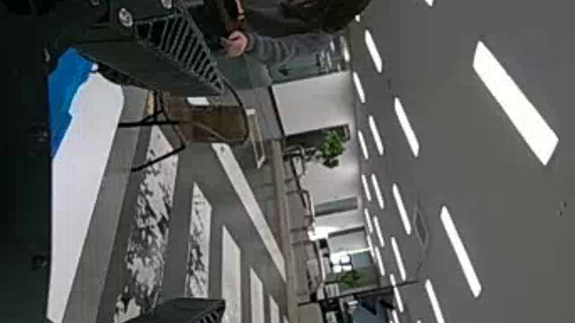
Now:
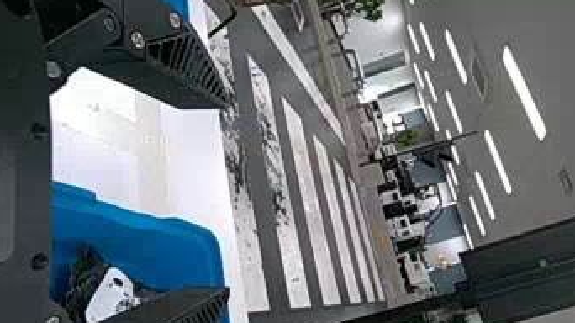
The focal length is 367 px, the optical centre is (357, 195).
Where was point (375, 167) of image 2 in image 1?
[315, 308]
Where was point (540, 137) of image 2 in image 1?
[475, 293]
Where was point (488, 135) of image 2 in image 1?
[429, 285]
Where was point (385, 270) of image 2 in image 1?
out of view
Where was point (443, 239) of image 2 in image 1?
out of view
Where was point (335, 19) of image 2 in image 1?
[295, 161]
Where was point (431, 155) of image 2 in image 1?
[372, 301]
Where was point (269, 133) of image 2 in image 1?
[199, 263]
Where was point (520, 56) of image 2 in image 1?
[455, 216]
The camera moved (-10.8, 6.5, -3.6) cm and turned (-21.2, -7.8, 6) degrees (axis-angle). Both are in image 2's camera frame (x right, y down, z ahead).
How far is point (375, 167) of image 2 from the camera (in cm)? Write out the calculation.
In image 1: (315, 308)
Lens distortion: small
Without the rotation = (315, 308) rotated by (21.2, 7.8, -6) degrees = (371, 170)
Disparity in x = 371 - 375 = -4 px, too small to triangulate
Estimated depth ≈ 748.5 cm
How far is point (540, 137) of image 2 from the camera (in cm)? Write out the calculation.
In image 1: (475, 293)
Lens distortion: small
Without the rotation = (475, 293) rotated by (21.2, 7.8, -6) degrees = (533, 140)
Disparity in x = 533 - 540 = -7 px, too small to triangulate
Estimated depth ≈ 434.5 cm
